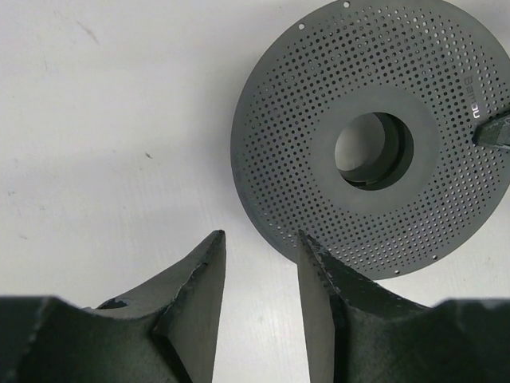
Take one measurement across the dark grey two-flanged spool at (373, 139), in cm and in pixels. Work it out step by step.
Physical size: about 16.4 cm
Edges: (231, 139), (472, 139)
Size in pixels = 472 - 231 = 241 px
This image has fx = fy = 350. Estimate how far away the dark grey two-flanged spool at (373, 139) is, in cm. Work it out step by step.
Distance = focal length * physical size / size in pixels = 350 * 16.4 / 241 = 23.8 cm
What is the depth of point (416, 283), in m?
0.33
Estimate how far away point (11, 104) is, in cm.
29.5
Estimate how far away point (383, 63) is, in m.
0.22
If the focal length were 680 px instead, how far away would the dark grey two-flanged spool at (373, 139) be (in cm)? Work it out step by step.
Distance = focal length * physical size / size in pixels = 680 * 16.4 / 241 = 46.3 cm
